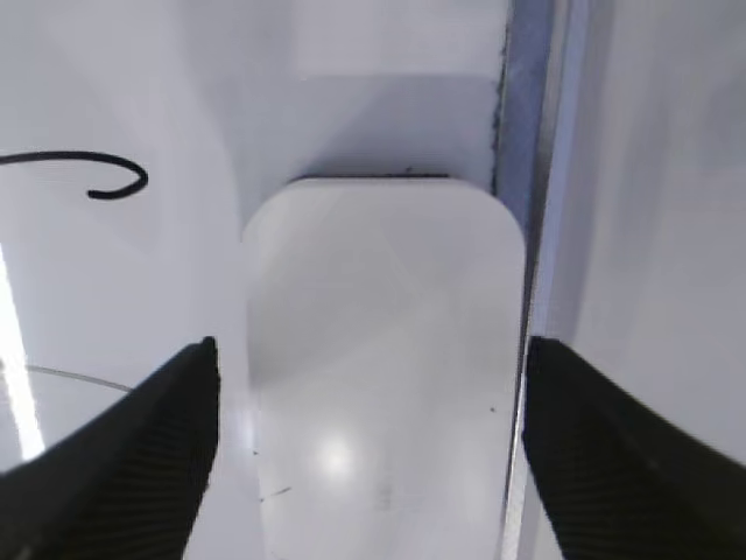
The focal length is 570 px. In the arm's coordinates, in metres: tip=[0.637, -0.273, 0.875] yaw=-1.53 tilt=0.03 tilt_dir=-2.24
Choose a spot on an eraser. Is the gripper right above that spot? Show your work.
Eraser: at (385, 258)
Spot straight below the gripper: (368, 355)
Gap right in the image ≈ 0.004 m
Gap up in the image ≈ 0.023 m
Image right, in the arm's axes = (cos(yaw), sin(yaw)) = (cos(-1.53), sin(-1.53)) = (0.041, -0.999)
Image up, in the arm's axes = (-sin(yaw), cos(yaw)) = (0.999, 0.041)
Move = gap right * image right + gap up * image up = 0.004 * (0.041, -0.999) + 0.023 * (0.999, 0.041) = (0.023, -0.003) m
Target = tip + move = (0.637, -0.273) + (0.023, -0.003) = (0.660, -0.276) m
Distance to move = sqrt(0.023^2 + (-0.003)^2) = 0.023 m
Lined up (within 0.02 m)? 0.023 >= 0.02, so no
